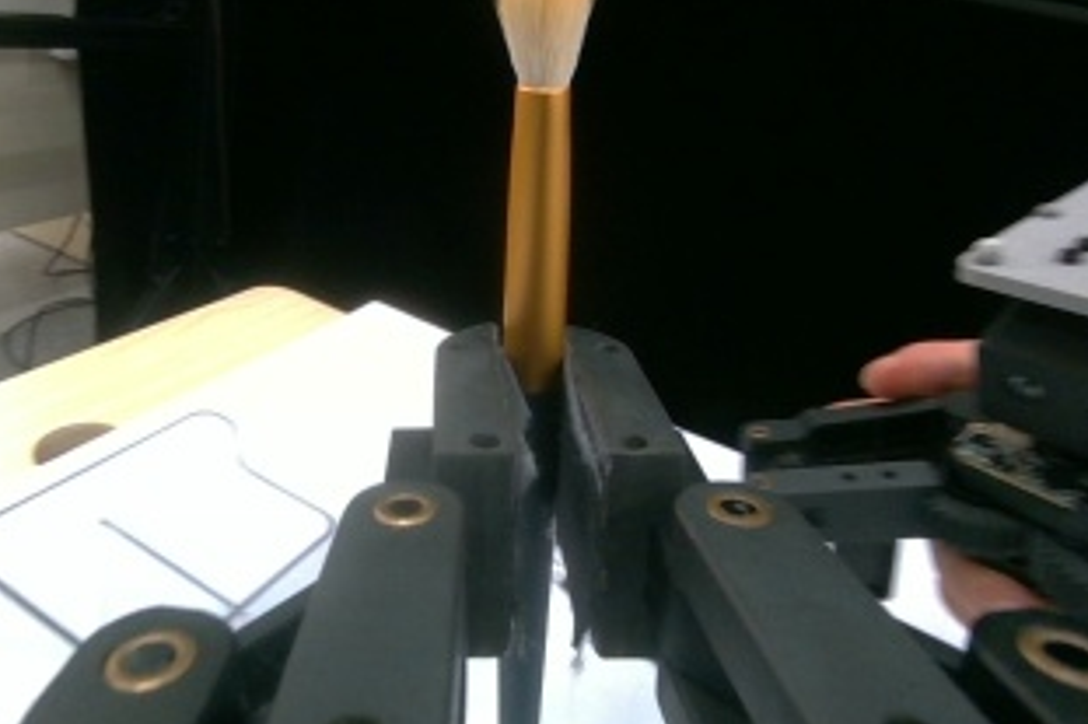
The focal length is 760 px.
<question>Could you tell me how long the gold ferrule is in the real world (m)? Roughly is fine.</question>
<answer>0.04</answer>
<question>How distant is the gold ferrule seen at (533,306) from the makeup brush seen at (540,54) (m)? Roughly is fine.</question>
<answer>0.03</answer>
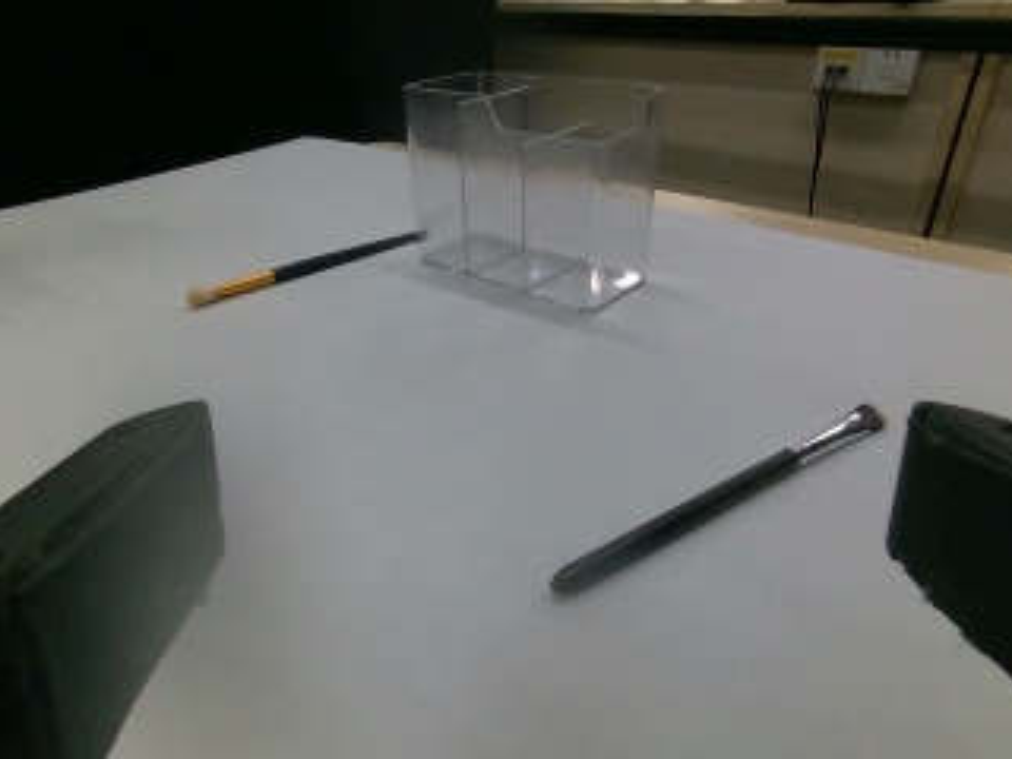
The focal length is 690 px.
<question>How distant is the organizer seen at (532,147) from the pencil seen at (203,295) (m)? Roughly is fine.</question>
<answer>0.19</answer>
